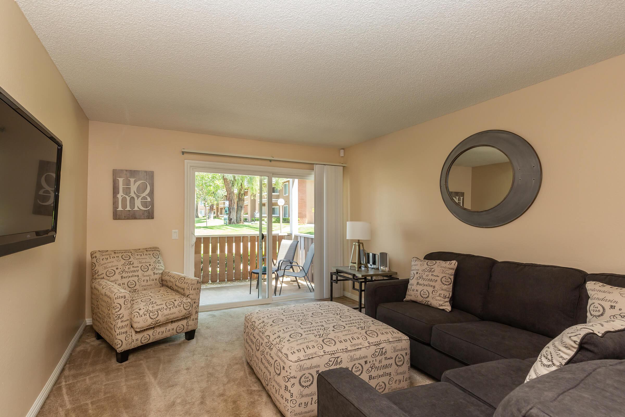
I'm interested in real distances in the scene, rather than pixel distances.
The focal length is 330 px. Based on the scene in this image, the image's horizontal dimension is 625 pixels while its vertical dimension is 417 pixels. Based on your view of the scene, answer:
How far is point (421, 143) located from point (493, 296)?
2.01 m

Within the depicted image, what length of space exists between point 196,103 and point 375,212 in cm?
282

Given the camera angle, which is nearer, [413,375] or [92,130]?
[413,375]

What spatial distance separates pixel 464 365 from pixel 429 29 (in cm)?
226

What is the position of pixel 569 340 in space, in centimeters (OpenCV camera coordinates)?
(93, 47, 118)

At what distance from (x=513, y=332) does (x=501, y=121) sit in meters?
1.91

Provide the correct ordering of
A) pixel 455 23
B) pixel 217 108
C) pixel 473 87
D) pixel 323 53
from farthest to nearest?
pixel 217 108, pixel 473 87, pixel 323 53, pixel 455 23

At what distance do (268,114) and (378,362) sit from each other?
275 centimetres

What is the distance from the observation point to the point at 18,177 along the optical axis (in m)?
1.55

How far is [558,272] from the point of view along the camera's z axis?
2428 mm

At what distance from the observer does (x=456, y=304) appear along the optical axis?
307 centimetres

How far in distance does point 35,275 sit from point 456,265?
3319 millimetres

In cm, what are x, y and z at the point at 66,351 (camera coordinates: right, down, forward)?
(-222, 129, 297)

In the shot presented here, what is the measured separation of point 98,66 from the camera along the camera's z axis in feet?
8.46

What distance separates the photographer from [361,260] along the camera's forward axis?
4.60 meters

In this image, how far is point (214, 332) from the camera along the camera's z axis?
3.73 m

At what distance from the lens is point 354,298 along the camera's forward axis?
523 centimetres

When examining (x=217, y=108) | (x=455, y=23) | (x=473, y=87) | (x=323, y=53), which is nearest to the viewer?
(x=455, y=23)

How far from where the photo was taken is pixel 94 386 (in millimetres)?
2514

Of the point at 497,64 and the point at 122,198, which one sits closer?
the point at 497,64

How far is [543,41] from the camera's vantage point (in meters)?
2.17

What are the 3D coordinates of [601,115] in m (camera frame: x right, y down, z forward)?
(2.16, -0.70, 2.46)
